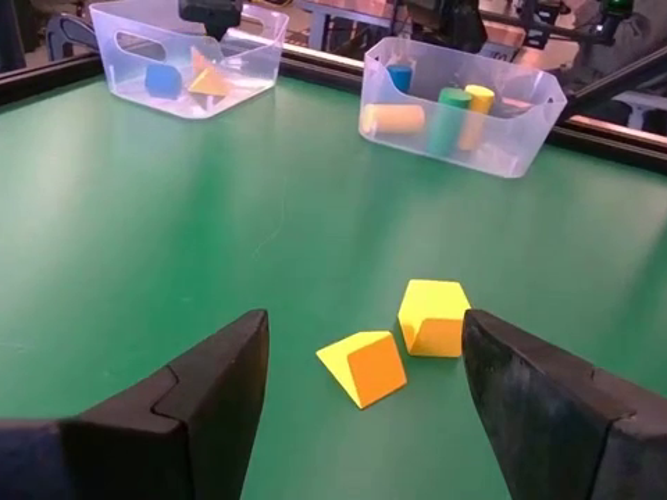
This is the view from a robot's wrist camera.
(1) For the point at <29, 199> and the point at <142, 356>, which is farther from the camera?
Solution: The point at <29, 199>.
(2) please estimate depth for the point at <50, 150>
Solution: Approximately 37.0 cm.
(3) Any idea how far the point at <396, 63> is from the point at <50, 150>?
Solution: Approximately 38.3 cm.
